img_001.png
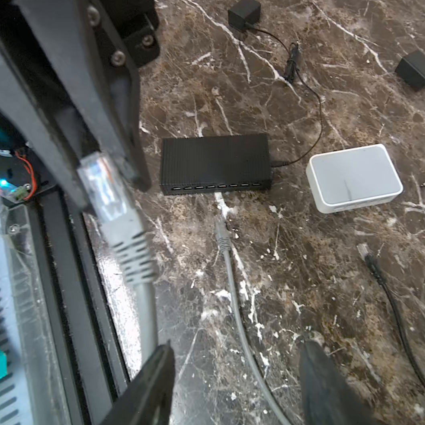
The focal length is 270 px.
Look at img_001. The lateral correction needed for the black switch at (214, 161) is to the left.
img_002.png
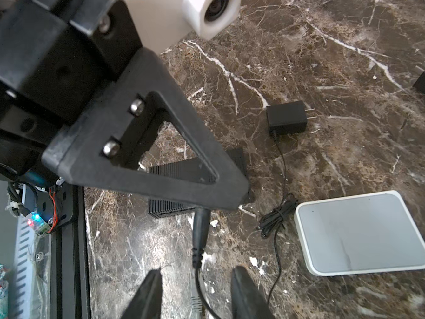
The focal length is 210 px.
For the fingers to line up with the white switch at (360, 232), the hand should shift 16.7 cm to the right.
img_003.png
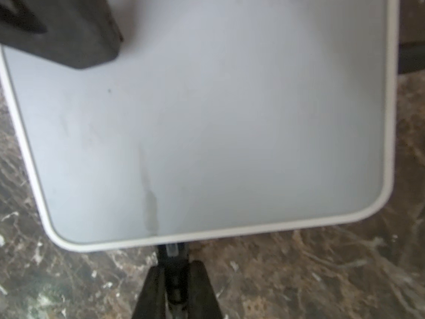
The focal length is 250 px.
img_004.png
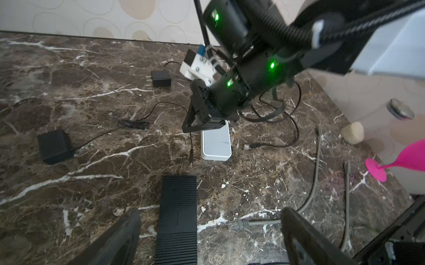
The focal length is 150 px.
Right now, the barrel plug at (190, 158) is 24.9 cm from the gripper tips.
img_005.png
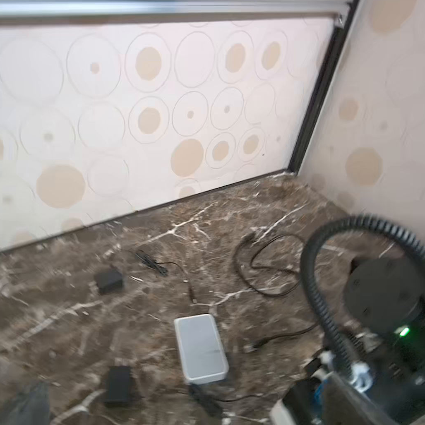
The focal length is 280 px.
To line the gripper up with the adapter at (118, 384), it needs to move 9.4 cm to the left.
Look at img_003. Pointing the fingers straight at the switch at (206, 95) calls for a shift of 0.9 cm to the right and 6.4 cm up.
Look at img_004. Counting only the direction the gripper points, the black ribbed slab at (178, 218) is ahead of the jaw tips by 10.6 cm.
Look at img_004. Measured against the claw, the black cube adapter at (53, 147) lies left.
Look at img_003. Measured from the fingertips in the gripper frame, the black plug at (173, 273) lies 0.0 cm to the left, 0.4 cm up and 0.2 cm back.
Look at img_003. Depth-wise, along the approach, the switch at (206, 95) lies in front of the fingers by 0.5 cm.
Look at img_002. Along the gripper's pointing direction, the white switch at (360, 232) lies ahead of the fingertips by 9.7 cm.
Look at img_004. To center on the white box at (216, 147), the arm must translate right.
